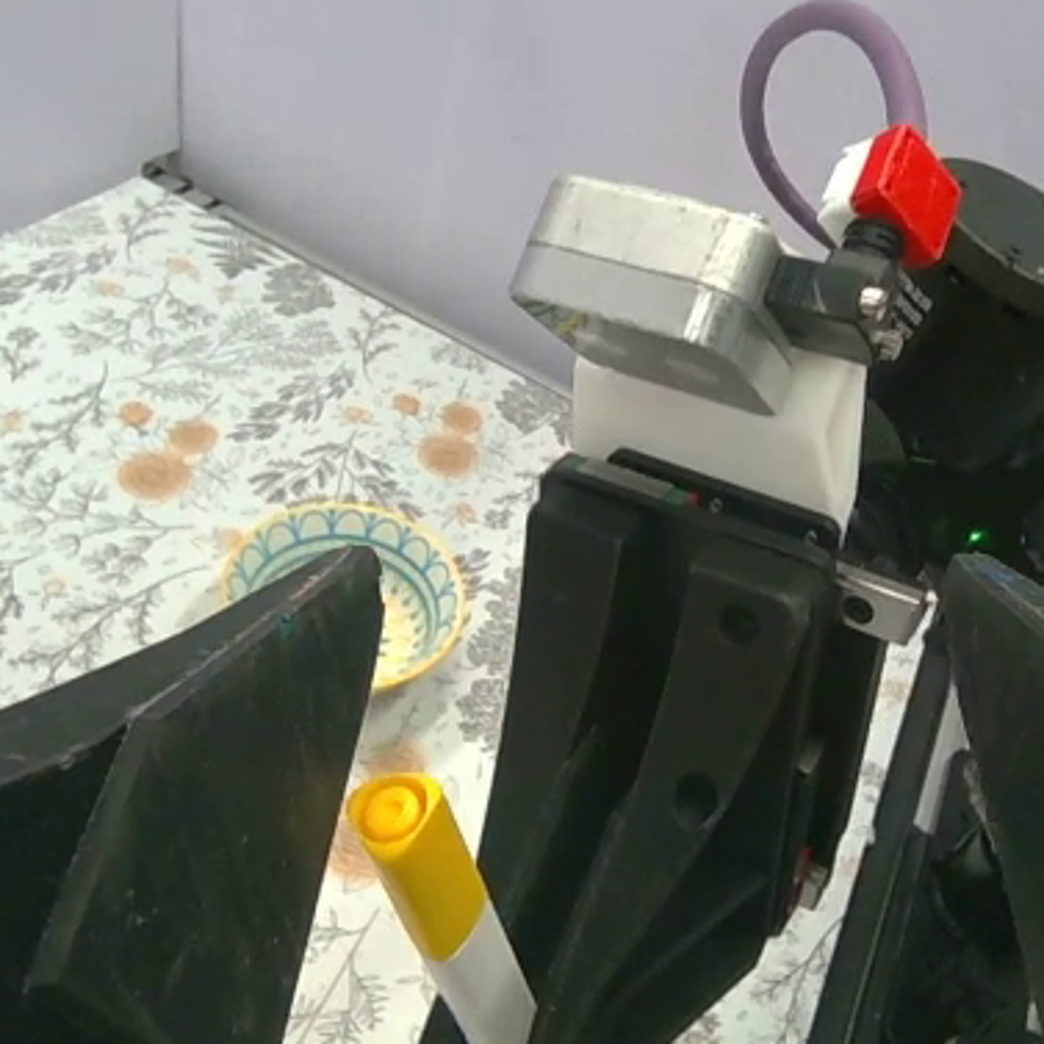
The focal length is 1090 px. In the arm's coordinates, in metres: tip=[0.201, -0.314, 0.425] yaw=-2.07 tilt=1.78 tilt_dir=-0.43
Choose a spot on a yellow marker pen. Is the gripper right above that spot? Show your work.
Yellow marker pen: pixel (400, 815)
Where the gripper would land: (526, 889)
Offset right in the image ~ -0.026 m
Offset up in the image ~ -0.027 m (measured in the arm's xy plane; from this camera angle, the point appears above the landing spot)
Image right, in the arm's axes = (cos(yaw), sin(yaw)) = (cos(-2.07), sin(-2.07)) = (-0.479, -0.878)
Image up, in the arm's axes = (-sin(yaw), cos(yaw)) = (0.878, -0.479)
Move = offset right * image right + offset up * image up = -0.026 * (-0.479, -0.878) + (-0.027) * (0.878, -0.479) = (-0.011, 0.036) m
Target = tip + move = (0.201, -0.314) + (-0.011, 0.036) = (0.190, -0.278) m
Distance to move = sqrt((-0.011)**2 + 0.036**2) = 0.038 m
Lined up (within 0.02 m)? 0.038 >= 0.02, so no
